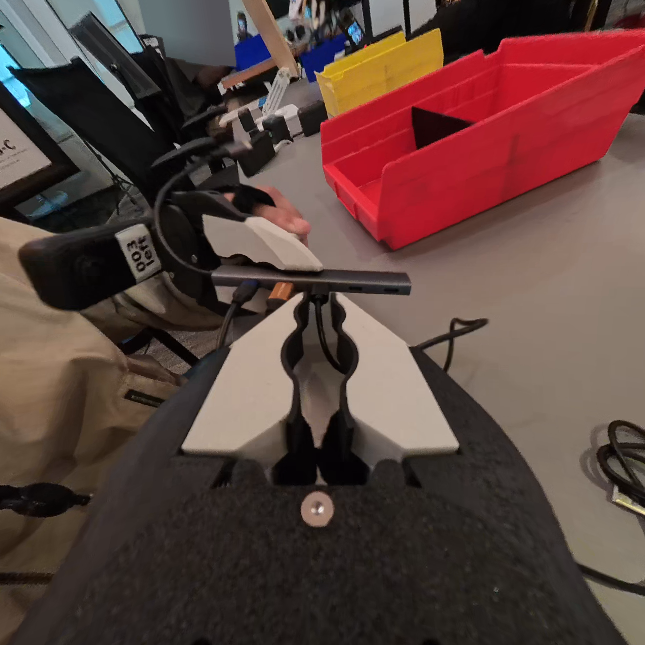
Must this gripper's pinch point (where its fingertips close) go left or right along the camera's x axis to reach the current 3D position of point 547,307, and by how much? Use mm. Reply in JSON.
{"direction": "right", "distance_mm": 187}

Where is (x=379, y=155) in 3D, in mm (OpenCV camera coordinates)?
(89, -262, 423)

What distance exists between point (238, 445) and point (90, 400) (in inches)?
10.36

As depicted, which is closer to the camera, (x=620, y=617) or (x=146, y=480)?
(x=146, y=480)

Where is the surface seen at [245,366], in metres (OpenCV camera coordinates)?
(-0.025, 0.014, 0.087)

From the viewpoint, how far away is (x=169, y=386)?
27.7 centimetres

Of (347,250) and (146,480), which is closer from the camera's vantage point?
(146,480)

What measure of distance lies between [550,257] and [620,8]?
3.650 meters

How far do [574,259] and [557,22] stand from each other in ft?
4.008

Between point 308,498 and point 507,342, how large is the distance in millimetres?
223

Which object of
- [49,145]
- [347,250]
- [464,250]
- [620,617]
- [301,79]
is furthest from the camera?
[301,79]

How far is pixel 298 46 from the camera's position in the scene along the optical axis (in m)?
1.390

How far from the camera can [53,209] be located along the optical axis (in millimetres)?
3437

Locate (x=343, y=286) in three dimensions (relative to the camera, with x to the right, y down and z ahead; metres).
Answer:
(0.012, -0.021, 0.156)

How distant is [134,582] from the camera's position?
41mm

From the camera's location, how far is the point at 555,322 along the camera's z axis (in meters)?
0.214

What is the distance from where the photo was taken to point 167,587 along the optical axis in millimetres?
41

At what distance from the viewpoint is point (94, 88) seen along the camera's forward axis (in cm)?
102.7

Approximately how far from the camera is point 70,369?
0.229 metres

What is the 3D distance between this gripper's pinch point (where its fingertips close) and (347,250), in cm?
22.0

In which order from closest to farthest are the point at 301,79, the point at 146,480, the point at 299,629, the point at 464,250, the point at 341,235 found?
1. the point at 299,629
2. the point at 146,480
3. the point at 464,250
4. the point at 341,235
5. the point at 301,79

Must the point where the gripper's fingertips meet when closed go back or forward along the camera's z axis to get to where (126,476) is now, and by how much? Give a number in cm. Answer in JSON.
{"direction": "back", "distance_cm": 9.4}

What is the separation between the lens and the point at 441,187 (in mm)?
275

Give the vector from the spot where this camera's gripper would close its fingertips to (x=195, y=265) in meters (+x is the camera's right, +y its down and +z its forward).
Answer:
(-0.098, -0.029, 0.057)

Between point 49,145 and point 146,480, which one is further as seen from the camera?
point 49,145

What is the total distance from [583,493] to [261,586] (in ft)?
0.644

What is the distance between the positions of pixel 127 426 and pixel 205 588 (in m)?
0.270
